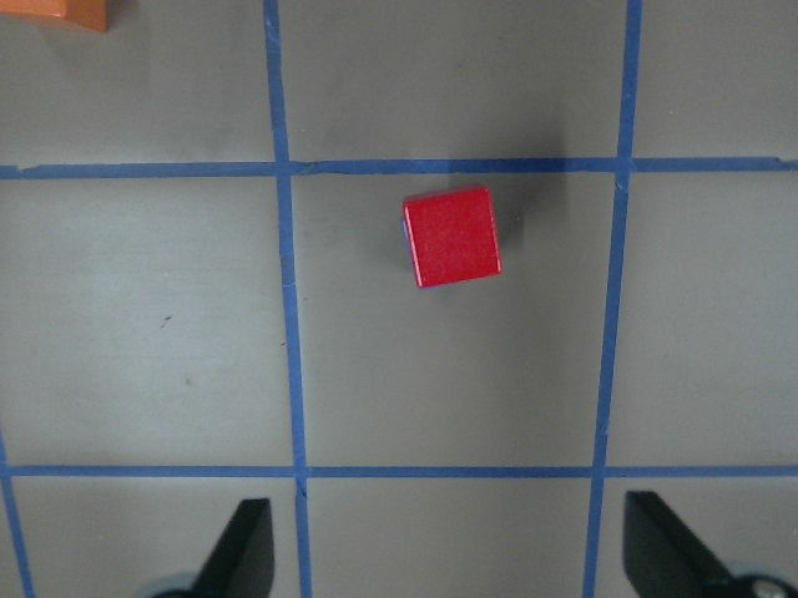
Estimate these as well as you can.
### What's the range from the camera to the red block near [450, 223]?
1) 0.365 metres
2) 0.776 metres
1

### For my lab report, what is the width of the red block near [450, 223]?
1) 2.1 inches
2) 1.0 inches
1

